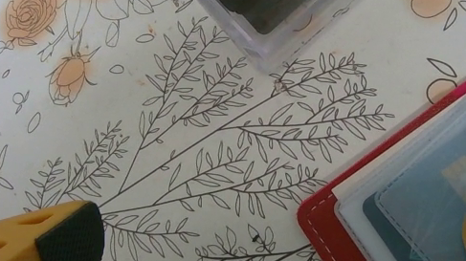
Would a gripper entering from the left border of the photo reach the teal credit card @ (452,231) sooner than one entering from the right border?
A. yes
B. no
B. no
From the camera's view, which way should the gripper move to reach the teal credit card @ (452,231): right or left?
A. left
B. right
B. right
